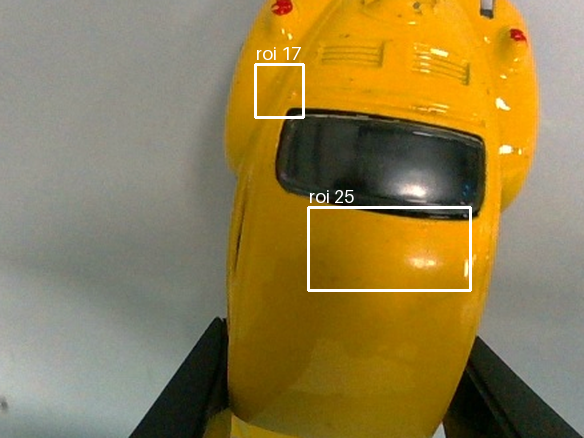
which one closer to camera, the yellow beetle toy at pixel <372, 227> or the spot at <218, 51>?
The yellow beetle toy at pixel <372, 227>
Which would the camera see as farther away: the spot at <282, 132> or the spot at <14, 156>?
The spot at <14, 156>
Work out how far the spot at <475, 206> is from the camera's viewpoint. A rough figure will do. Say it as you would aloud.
Seven centimetres
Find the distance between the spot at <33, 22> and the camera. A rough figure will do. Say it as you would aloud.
Ten centimetres
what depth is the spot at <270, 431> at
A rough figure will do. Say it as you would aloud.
Eight centimetres
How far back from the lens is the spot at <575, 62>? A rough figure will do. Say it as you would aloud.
Nine centimetres
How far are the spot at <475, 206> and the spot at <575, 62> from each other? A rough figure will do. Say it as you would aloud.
Four centimetres
